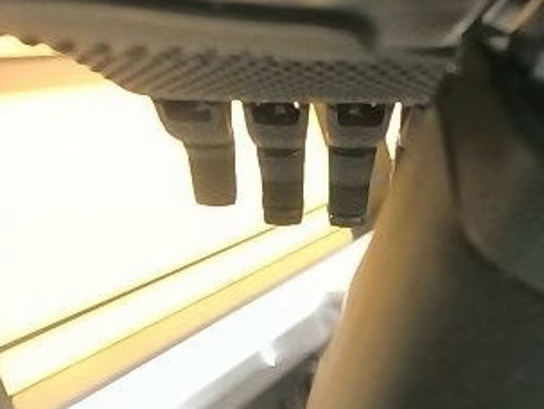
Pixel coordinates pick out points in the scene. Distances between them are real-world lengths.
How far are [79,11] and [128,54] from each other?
1.2cm

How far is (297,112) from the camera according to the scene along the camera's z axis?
0.447 feet

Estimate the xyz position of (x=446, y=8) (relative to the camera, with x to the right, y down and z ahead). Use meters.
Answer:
(0.017, -0.020, 0.055)

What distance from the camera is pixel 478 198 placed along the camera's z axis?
5.2 centimetres

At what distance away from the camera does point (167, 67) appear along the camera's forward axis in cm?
7.7

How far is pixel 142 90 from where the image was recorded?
88 mm

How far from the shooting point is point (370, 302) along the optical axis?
63mm

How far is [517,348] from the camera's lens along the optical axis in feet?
0.173

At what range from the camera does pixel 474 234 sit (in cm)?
5.3

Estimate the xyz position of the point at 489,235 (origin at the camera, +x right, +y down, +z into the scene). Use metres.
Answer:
(0.022, 0.003, 0.052)

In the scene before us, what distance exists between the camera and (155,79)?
0.083m

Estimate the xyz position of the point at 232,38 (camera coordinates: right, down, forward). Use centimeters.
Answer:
(-0.4, -1.9, 6.7)

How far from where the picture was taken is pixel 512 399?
54mm
